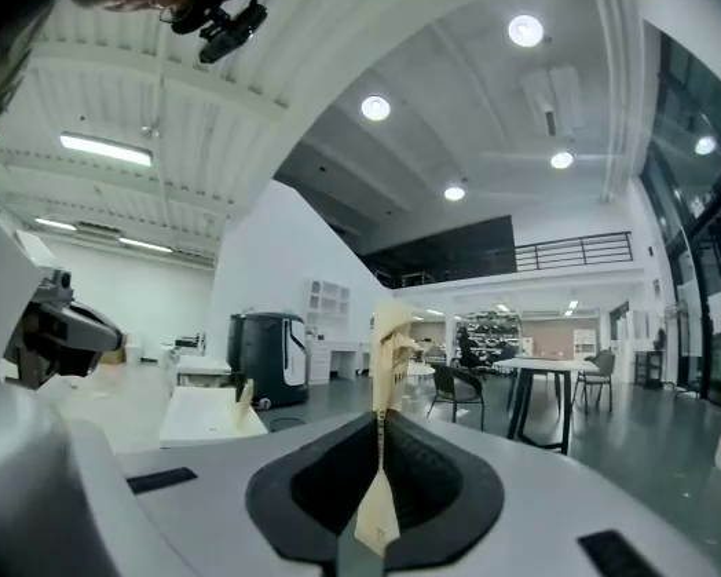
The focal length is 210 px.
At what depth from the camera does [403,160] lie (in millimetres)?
5970

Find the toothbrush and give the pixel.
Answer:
[384,351]

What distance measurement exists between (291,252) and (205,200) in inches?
65.42

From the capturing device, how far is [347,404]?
246.6 cm

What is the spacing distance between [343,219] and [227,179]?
6.84 m

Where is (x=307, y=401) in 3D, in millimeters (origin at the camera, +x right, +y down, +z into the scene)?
(-717, 1446, 2448)

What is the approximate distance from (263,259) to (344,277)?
6.138 feet

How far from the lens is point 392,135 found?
5.18m

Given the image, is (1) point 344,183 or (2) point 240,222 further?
(1) point 344,183

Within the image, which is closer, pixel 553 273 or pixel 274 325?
pixel 274 325

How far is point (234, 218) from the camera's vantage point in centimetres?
260.6

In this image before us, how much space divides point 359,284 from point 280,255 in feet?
6.80

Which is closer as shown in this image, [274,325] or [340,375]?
[274,325]

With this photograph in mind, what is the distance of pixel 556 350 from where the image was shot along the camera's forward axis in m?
6.76

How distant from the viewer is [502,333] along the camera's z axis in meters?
4.95

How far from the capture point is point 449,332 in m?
6.08

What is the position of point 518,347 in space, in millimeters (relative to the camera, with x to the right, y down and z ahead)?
(4210, 1527, 4487)

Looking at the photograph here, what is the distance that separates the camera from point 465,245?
7.75 m
